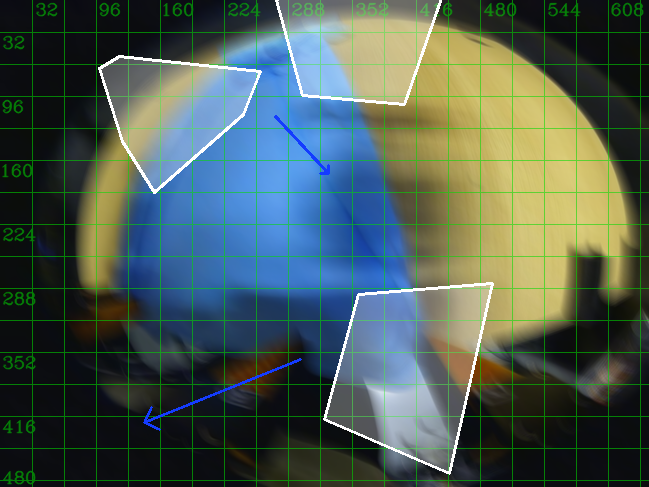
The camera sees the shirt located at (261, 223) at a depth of 0.15 m.
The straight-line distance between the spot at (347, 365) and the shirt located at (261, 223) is 0.13 m.
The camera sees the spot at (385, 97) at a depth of 0.14 m.
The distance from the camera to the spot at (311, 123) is 0.15 m.
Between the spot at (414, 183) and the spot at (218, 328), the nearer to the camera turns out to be the spot at (414, 183).
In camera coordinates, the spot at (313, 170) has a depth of 0.15 m.
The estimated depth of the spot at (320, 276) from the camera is 0.14 m.
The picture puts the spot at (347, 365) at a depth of 0.13 m.
